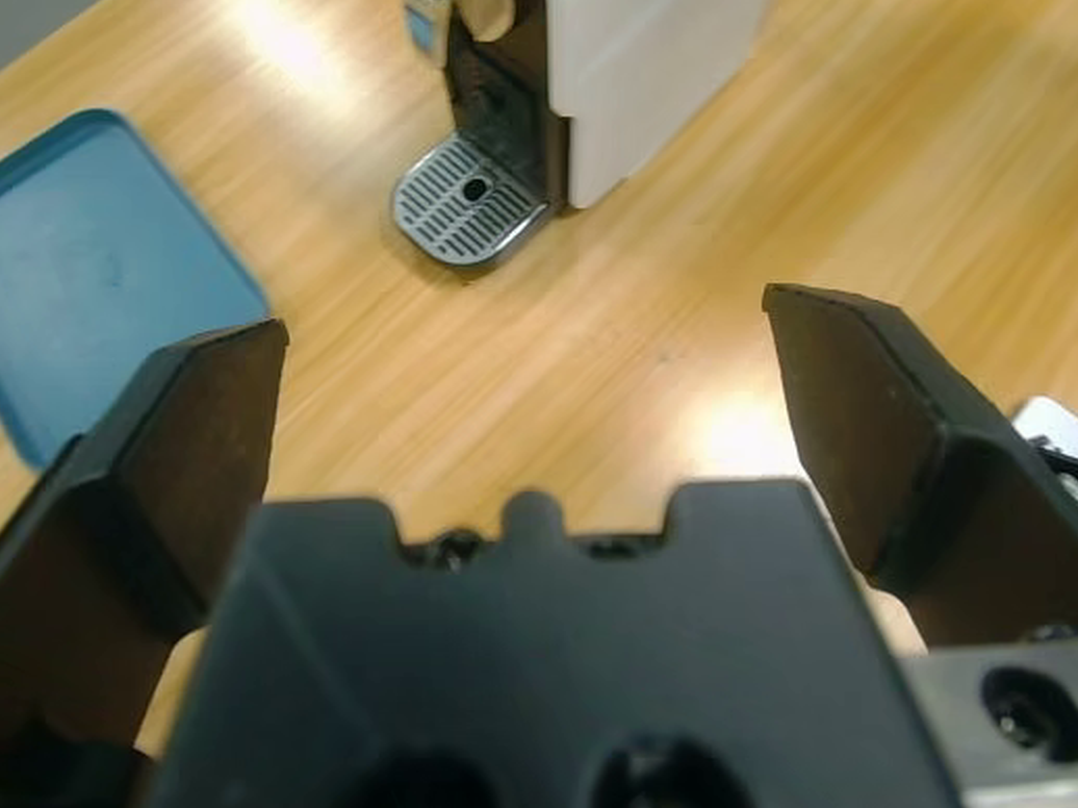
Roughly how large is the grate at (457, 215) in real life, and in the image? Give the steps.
Physical size ≈ 7.5 cm
Edge pixels: (428, 253), (498, 165)
Apparent size = √((498 − 428)² + (253 − 165)²) = 112 px
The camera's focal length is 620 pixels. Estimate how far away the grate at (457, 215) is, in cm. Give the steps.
Distance from the camera = focal length × physical size ÷ apparent size = 620 × 7.5 ÷ 112 = 41.5 cm
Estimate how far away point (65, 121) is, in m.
0.43
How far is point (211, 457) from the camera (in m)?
0.09
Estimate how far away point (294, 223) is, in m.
0.42
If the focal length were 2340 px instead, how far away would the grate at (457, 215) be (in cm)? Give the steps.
Distance from the camera = focal length × physical size ÷ apparent size = 2340 × 7.5 ÷ 112 = 156.7 cm
